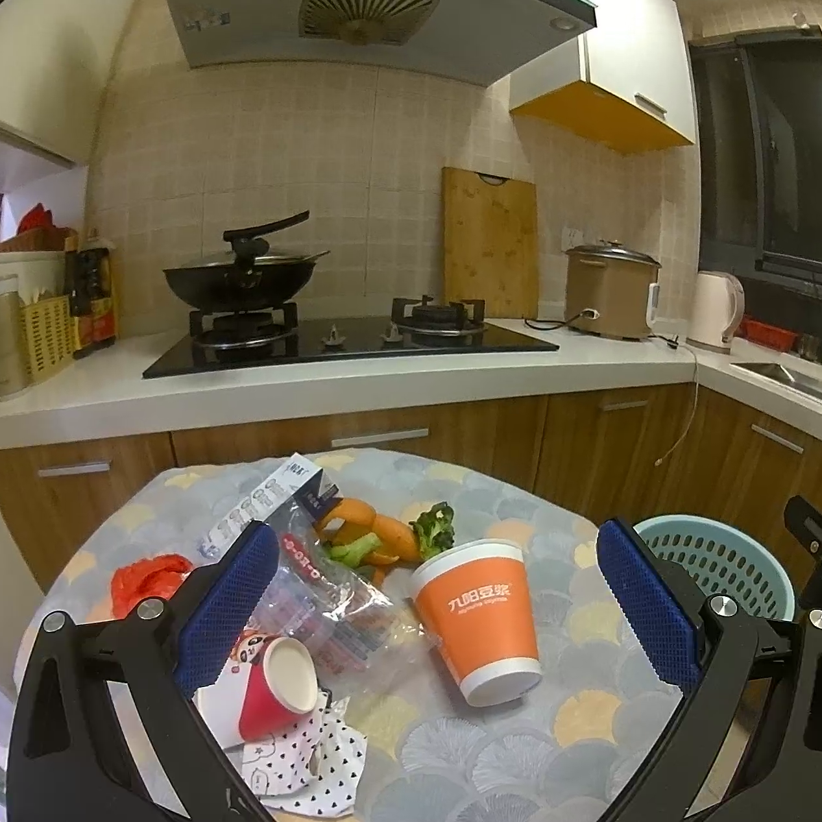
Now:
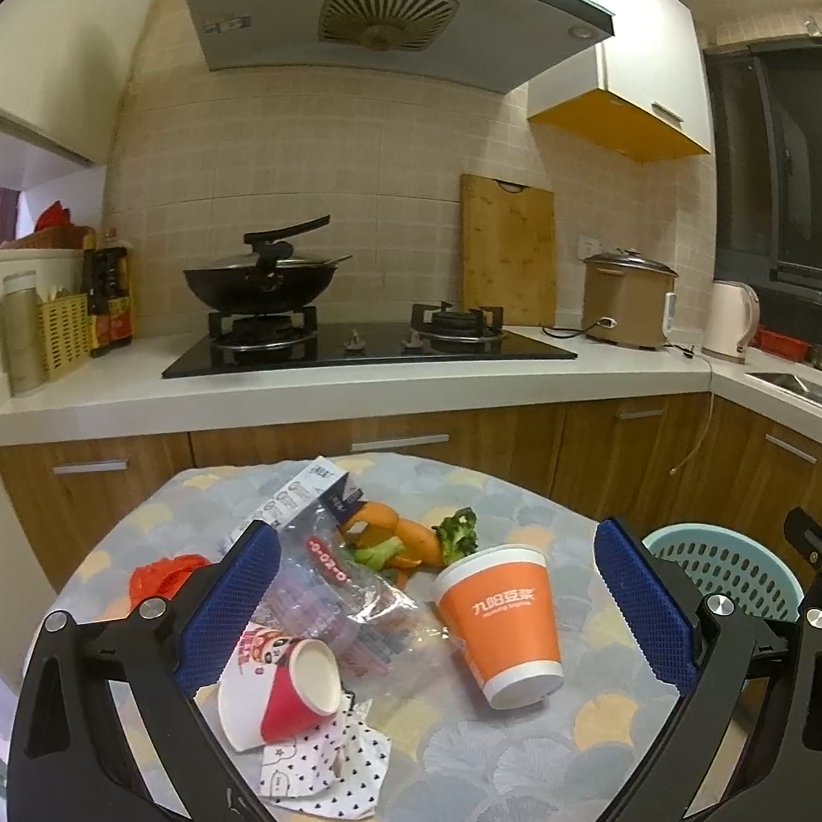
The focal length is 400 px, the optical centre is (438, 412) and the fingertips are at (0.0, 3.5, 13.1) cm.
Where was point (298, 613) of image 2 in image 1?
[274, 611]
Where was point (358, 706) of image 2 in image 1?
[335, 704]
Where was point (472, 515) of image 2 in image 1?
[449, 510]
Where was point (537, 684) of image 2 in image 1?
[514, 681]
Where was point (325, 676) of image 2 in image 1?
[301, 674]
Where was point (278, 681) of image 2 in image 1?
[253, 679]
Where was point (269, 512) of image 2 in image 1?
[246, 510]
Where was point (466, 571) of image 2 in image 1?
[443, 567]
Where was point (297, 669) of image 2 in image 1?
[271, 668]
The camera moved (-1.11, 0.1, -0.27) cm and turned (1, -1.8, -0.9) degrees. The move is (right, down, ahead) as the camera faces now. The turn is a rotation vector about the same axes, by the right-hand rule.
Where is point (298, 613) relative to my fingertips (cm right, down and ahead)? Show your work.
In image 1: (274, 611)
Lens distortion: too large to triangulate
Depth ≈ 23.6 cm
Right of the camera ≈ -9.6 cm
Down from the camera ≈ 13.7 cm
Offset = (right, down, depth) - fingertips = (-9.6, 13.7, 23.6) - (0.0, 3.5, 13.1) = (-9.6, 10.2, 10.5) cm
Would the fingertips close on that exact spot? no
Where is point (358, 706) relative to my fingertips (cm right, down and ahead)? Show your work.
In image 1: (335, 704)
Lens distortion: too large to triangulate
Depth ≈ 20.9 cm
Right of the camera ≈ -5.3 cm
Down from the camera ≈ 19.5 cm
Offset = (right, down, depth) - fingertips = (-5.3, 19.5, 20.9) - (0.0, 3.5, 13.1) = (-5.3, 16.0, 7.8) cm
Would the fingertips close on that exact spot? no
